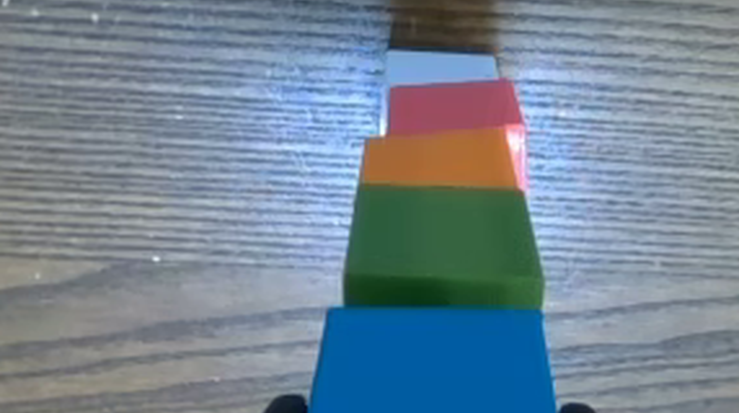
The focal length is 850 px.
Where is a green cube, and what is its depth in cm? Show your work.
Position in the image: (440, 254)
Edges: (350, 245), (536, 249)
Size in pixels = √((536 - 350)² + (249 - 245)²) = 186 px
Real size ≈ 2.4 cm
Distance = focal length · real size / size in pixels = 850 · 2.4 / 186 = 11.0 cm
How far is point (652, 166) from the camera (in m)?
0.216
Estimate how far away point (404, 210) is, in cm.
11.8
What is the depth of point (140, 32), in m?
0.200
